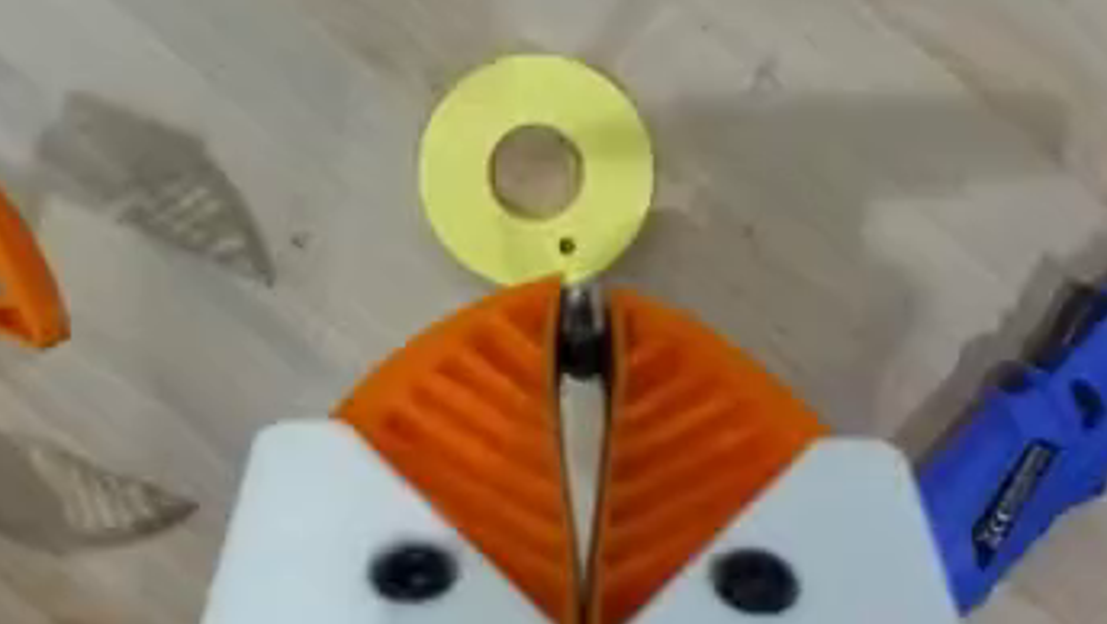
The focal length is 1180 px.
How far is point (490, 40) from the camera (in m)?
0.453
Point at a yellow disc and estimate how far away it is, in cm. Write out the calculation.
Position in the image: (529, 91)
Edge pixels: (419, 168), (651, 168)
Size in pixels = 651 - 419 = 232 px
Actual size ≈ 8.7 cm
Distance = focal length × actual size / size in pixels = 1180 × 8.7 / 232 = 44.2 cm
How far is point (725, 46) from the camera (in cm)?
45.0
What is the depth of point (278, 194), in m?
0.463
